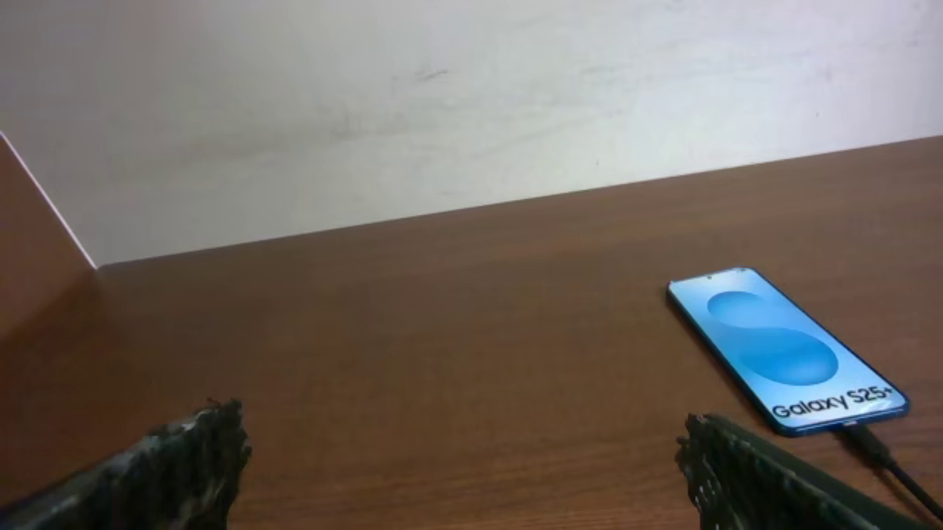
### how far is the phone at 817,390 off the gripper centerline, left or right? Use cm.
right 20.7 cm

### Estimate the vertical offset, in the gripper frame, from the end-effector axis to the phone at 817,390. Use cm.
down 12.0 cm

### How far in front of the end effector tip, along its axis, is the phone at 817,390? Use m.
0.152 m

